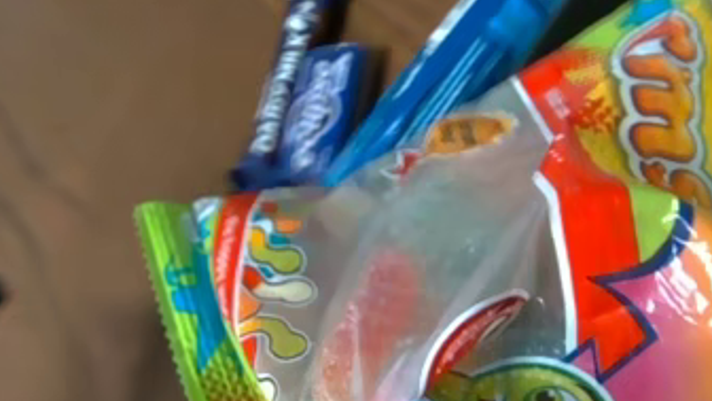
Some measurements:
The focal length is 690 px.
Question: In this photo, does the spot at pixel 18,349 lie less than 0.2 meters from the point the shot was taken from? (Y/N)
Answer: N

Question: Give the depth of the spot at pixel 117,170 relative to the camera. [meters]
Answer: Roughly 0.481 meters.

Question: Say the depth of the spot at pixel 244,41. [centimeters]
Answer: Maybe 45.6 centimeters.

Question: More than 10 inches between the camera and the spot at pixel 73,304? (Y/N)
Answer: Y

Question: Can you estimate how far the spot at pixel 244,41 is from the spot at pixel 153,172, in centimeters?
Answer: Approximately 10.6 centimeters.

